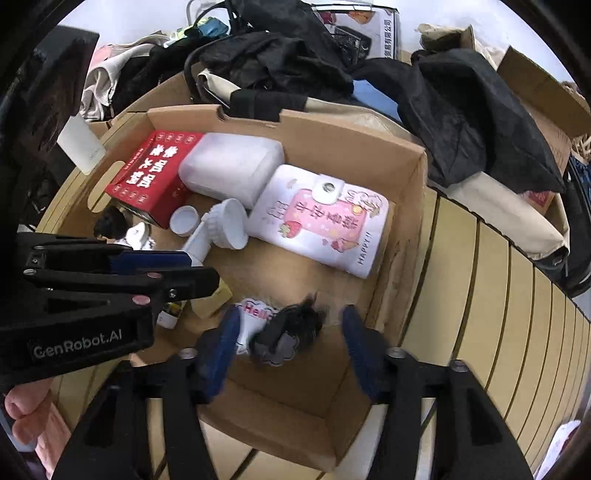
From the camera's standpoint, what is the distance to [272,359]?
14.9 cm

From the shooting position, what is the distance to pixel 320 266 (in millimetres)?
175

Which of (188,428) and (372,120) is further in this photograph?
(372,120)

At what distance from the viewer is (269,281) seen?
174 millimetres

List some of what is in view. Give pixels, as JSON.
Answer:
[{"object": "box", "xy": [399, 229]}, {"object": "black coiled cable", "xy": [295, 321]}]

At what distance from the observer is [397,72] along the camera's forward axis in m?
0.31

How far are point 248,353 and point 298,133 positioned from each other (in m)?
0.18

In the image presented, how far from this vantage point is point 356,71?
364 mm

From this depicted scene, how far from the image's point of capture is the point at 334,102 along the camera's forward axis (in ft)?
1.07

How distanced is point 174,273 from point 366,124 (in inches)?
9.92

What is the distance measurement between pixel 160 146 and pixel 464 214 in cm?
34.8

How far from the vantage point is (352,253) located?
161mm

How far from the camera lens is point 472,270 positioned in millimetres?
167

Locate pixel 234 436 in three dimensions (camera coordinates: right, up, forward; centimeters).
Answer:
(-2.7, -8.8, 7.8)

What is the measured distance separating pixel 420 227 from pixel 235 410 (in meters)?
0.15

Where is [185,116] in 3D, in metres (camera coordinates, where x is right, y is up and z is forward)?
(-0.113, 0.142, 0.192)

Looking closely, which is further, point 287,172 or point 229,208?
point 287,172

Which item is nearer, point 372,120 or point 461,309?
point 461,309
